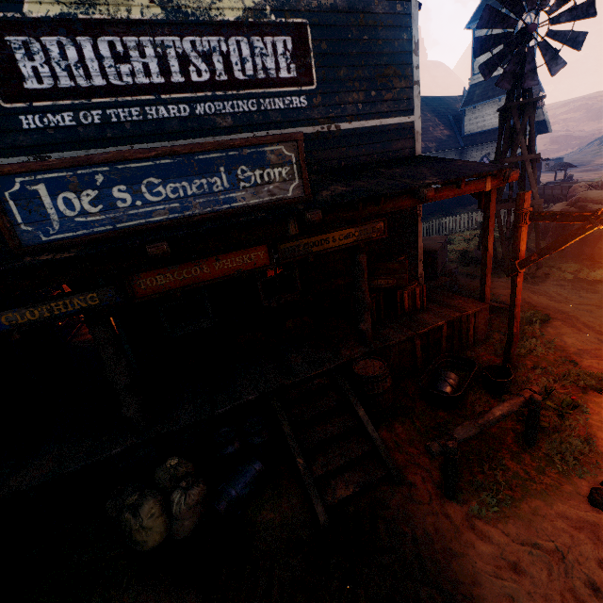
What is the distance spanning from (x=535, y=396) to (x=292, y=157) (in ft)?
15.1

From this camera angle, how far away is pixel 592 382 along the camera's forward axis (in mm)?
5227

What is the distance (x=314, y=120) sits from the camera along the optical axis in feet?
19.8

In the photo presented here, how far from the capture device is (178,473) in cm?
430

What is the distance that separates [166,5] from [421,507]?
8135mm

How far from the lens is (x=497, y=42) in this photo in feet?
28.2

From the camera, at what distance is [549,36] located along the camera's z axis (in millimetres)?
8211

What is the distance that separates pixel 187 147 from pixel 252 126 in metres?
2.54

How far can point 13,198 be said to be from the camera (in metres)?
3.11

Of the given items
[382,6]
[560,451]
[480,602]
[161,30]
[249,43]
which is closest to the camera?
[480,602]

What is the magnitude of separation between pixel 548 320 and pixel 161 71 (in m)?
9.60

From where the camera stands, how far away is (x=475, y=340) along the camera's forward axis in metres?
6.87

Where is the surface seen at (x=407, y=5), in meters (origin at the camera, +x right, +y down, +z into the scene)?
(2.16, -6.03, 6.13)

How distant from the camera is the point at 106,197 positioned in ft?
11.2

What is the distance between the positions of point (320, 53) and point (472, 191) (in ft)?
12.7

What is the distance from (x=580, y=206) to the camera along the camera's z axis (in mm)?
11211

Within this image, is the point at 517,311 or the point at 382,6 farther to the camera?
the point at 382,6

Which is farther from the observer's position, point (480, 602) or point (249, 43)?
point (249, 43)

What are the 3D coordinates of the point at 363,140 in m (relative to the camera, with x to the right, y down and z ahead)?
(1.34, -3.48, 6.52)

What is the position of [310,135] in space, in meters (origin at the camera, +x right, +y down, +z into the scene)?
(0.18, -3.34, 6.06)

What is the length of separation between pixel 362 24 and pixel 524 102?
6.30 m

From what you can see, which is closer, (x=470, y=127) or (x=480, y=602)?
(x=480, y=602)

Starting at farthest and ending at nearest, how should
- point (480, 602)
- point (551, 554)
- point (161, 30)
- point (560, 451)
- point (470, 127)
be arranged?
point (470, 127)
point (161, 30)
point (560, 451)
point (551, 554)
point (480, 602)
